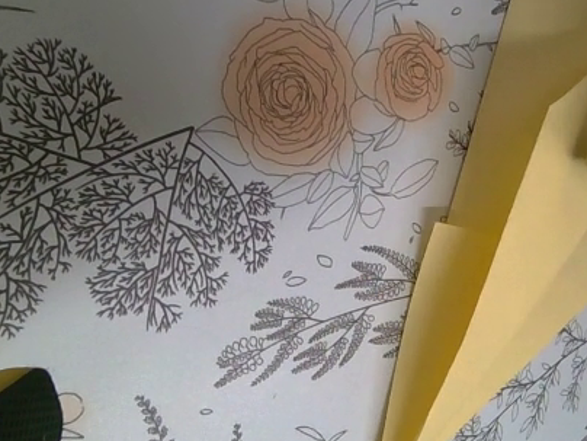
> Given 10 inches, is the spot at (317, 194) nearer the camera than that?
yep
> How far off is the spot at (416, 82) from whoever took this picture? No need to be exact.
7 inches
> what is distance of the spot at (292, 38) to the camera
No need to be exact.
6 inches
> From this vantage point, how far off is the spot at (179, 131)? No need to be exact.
5 inches
